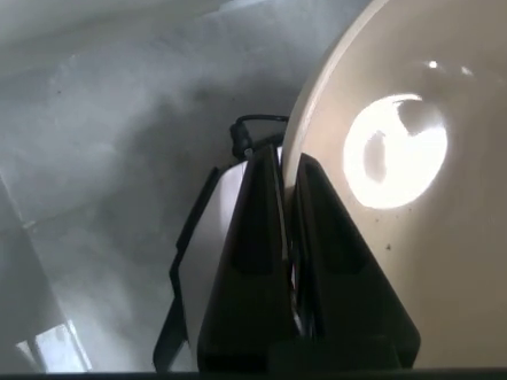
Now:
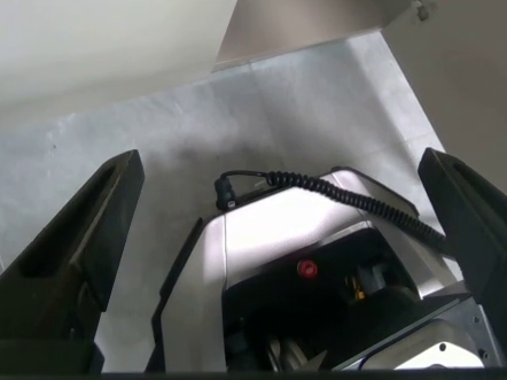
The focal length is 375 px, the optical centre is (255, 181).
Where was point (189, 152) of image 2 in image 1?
[203, 93]
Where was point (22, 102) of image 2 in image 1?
[11, 45]
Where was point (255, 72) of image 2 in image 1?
[272, 1]
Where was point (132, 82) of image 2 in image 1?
[133, 16]
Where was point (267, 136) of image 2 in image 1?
[286, 74]
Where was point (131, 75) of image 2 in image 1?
[131, 8]
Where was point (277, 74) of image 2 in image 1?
[296, 2]
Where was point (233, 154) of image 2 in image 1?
[249, 95]
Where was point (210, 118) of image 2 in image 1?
[223, 56]
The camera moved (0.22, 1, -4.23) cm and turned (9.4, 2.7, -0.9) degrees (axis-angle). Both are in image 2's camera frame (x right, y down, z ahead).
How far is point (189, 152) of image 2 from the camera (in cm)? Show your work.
Match in image 1: (203, 93)
Lens distortion: small
Without the rotation = (203, 93) rotated by (-9.4, -2.7, 0.9) degrees = (187, 155)
Parallax in y = 155 - 152 = 3 px, too small to triangulate
Estimated depth ≈ 73.4 cm
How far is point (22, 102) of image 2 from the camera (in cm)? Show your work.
Match in image 1: (11, 45)
Lens distortion: small
Without the rotation = (11, 45) rotated by (-9.4, -2.7, 0.9) degrees = (-1, 104)
Parallax in x = -1 - 22 = -23 px
Pixels from centre = -1 - 255 = -256 px
Depth = (focal length × move right - pixels from centre × move ahead) / parallax = (375 × 0.22 - (-256) × (-4.23)) / (-23) = (82.5 - 1082.88) / (-23) = -1000.38 / (-23) = 43.5 cm
